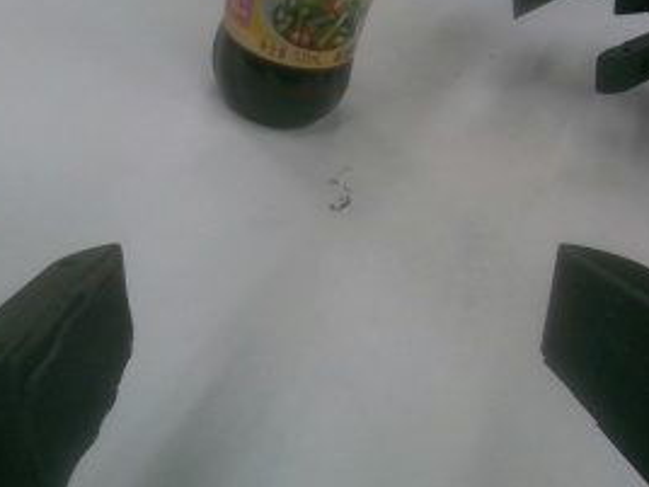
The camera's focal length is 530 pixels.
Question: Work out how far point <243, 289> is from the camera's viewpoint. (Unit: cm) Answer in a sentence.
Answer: I'd estimate 18.3cm.

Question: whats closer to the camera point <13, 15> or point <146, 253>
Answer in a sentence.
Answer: Point <146, 253> is the nearer one.

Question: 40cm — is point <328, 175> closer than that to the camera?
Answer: Yes.

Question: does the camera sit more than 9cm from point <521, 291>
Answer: Yes.

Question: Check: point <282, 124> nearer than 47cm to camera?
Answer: Yes.

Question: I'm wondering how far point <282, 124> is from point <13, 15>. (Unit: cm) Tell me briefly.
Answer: Roughly 14.7cm in a straight line.

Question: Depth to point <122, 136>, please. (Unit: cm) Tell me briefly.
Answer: Close to 21.4cm.

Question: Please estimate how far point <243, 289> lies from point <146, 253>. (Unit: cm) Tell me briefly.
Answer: About 3.7cm.

